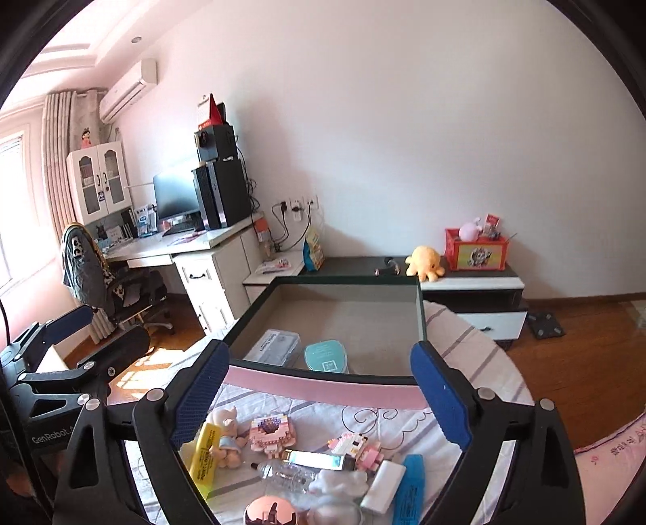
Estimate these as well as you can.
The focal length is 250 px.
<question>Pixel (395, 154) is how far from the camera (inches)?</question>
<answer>45 in</answer>
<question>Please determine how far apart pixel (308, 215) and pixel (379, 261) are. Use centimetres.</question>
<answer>49 cm</answer>
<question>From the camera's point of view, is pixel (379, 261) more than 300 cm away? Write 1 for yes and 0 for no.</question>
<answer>0</answer>
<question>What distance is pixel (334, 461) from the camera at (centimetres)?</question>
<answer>17 cm</answer>
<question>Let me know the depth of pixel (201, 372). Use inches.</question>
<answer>3 in</answer>
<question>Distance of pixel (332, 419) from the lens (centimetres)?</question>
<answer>26 cm</answer>
